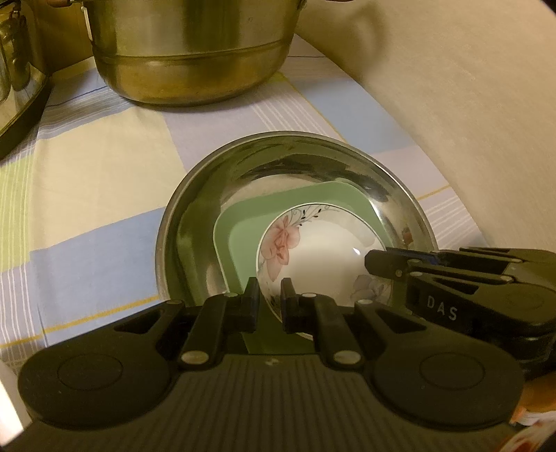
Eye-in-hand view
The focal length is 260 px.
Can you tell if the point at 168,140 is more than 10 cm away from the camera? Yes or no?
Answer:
yes
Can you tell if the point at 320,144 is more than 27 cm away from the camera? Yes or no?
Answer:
no
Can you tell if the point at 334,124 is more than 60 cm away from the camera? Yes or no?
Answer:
no
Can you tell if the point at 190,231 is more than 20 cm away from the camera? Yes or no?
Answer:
no
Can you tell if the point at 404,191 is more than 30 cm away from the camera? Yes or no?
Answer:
no
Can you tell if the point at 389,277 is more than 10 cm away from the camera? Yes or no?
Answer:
yes
